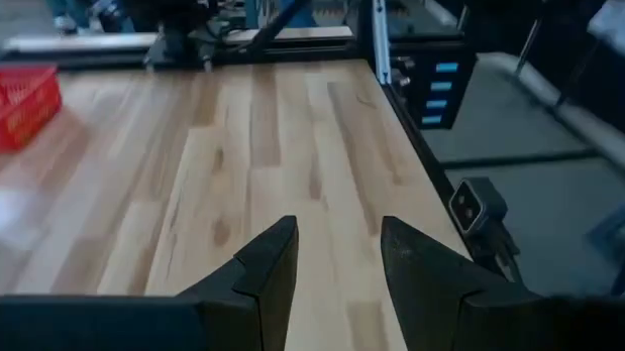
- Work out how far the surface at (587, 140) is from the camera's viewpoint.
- about 186 cm
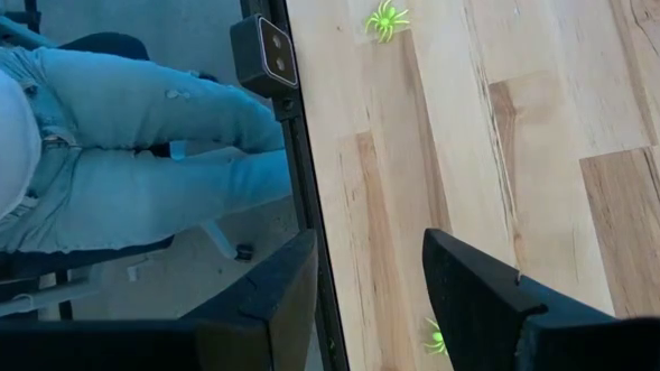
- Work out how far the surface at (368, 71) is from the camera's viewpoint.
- about 28 cm
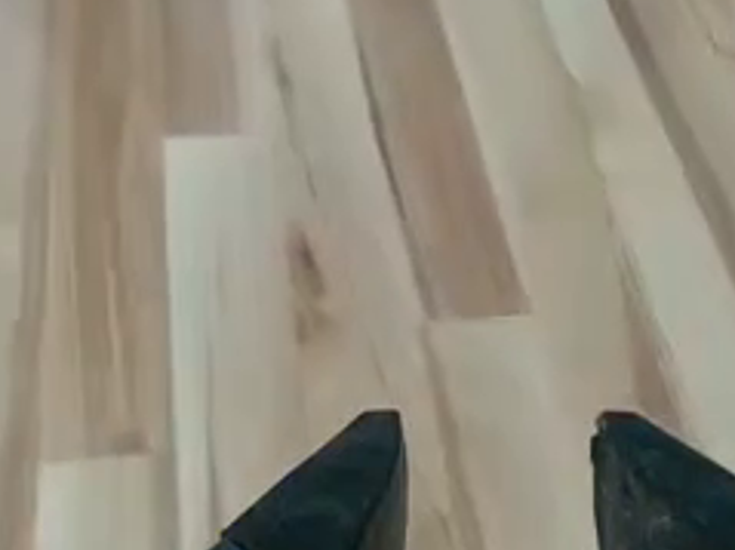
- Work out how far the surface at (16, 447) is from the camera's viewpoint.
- about 33 cm
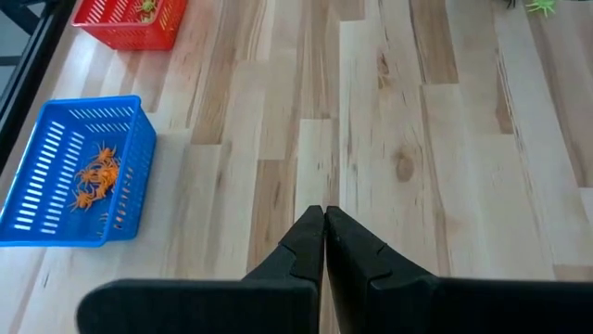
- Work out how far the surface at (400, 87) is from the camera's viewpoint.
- about 34 cm
